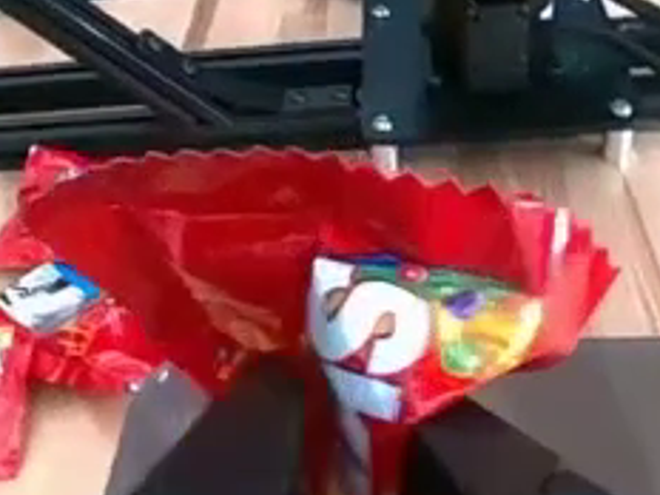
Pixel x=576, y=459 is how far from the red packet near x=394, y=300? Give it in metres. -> 0.208 m
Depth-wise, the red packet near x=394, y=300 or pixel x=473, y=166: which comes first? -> the red packet near x=394, y=300
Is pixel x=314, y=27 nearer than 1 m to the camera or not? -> yes
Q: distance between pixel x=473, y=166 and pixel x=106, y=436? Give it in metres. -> 0.210 m
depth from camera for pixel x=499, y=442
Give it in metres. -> 0.081 m
